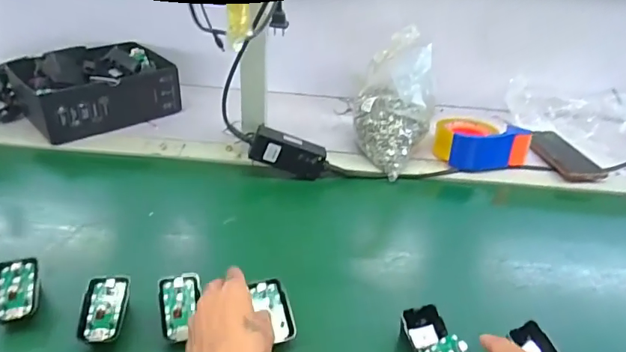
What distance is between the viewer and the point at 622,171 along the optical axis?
831mm

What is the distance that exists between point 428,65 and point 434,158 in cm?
19.9

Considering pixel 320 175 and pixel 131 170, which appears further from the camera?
pixel 131 170

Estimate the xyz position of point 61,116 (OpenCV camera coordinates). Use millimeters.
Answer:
(-406, -96, 738)

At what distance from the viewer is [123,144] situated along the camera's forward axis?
773mm

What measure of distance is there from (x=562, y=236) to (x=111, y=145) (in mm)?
837

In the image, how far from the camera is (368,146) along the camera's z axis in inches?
30.17

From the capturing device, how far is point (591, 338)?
1.012 meters

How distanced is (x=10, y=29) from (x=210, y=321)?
0.994 meters

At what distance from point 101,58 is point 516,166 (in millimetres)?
783

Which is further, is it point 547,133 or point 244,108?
point 547,133

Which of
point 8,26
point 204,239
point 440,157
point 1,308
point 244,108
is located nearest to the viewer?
point 1,308

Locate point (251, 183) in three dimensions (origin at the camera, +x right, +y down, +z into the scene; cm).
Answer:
(-11.7, 1.4, 87.9)

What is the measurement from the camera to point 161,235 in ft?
2.838

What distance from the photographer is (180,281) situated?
0.501 metres

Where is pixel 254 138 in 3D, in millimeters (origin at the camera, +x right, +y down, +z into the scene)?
(-88, -57, 694)

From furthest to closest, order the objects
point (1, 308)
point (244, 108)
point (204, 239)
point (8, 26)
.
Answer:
point (8, 26)
point (204, 239)
point (244, 108)
point (1, 308)

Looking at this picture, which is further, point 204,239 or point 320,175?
point 204,239

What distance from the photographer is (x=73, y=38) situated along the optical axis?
1.125 m

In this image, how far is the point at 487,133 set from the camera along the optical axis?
809mm

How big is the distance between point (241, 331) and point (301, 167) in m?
0.366

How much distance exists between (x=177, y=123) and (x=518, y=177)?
619 mm

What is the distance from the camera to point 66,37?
44.00 inches
